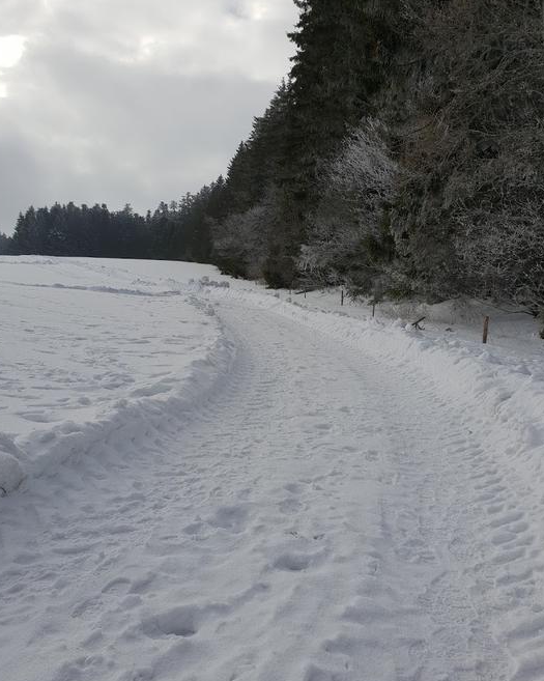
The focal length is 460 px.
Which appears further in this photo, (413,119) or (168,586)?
(413,119)

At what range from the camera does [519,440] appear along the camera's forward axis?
564 centimetres

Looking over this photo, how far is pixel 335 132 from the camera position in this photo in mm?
23833

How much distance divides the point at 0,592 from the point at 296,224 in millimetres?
28353

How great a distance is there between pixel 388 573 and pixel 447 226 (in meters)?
13.6

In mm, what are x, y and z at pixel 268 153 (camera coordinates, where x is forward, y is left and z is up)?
(42647, 296, 17265)

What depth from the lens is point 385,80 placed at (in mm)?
18211

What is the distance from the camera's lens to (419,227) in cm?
1525

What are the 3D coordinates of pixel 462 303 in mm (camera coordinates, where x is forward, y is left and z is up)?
(16613, -6885, 1343)

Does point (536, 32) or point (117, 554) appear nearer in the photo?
point (117, 554)

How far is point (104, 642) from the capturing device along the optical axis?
2476 millimetres

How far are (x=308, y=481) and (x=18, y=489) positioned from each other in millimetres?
2673

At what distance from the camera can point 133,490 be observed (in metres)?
4.26

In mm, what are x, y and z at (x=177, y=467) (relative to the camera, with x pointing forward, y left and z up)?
(4858, 1009, -1364)

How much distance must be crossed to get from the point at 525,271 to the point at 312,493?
12.6 meters

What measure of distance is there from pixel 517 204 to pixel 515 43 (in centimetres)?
410

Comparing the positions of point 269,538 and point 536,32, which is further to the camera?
point 536,32

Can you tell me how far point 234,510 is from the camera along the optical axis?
158 inches

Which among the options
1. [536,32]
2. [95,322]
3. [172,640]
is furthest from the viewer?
[95,322]

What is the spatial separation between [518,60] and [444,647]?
14.9 metres

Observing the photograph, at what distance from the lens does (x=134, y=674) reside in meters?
2.30

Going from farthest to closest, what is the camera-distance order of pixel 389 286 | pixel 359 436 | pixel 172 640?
pixel 389 286, pixel 359 436, pixel 172 640

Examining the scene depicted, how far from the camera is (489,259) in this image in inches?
529
